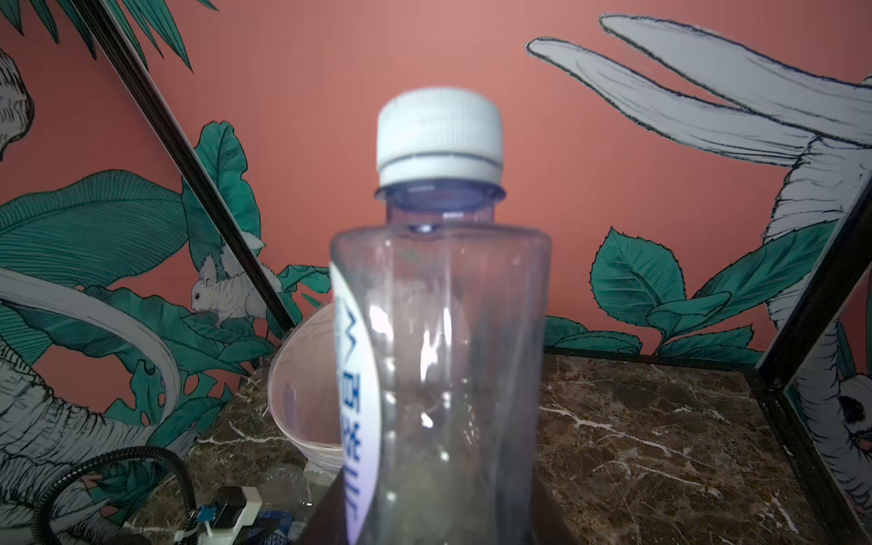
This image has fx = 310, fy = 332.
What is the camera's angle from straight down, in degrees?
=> Approx. 57 degrees.
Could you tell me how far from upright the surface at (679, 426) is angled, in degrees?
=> Approx. 90 degrees.
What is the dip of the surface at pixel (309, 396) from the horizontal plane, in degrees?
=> Approx. 85 degrees.
